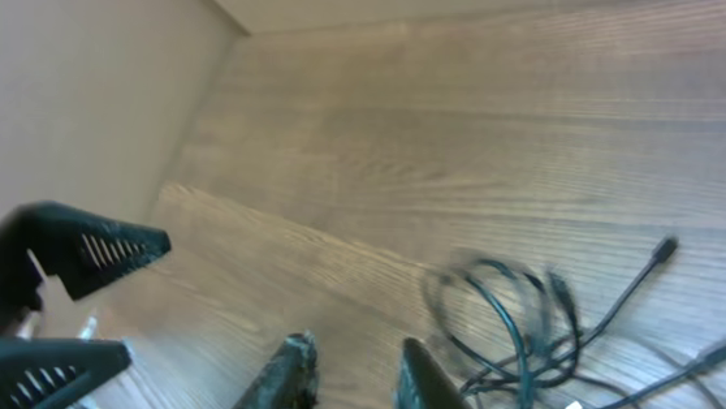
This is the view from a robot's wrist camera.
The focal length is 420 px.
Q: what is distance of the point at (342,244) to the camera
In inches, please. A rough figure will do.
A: approximately 23 inches
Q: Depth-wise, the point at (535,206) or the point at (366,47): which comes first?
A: the point at (535,206)
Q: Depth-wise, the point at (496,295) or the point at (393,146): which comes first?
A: the point at (496,295)
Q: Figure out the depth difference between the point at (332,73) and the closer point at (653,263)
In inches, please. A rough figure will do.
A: approximately 14 inches
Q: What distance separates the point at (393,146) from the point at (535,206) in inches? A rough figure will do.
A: approximately 9 inches
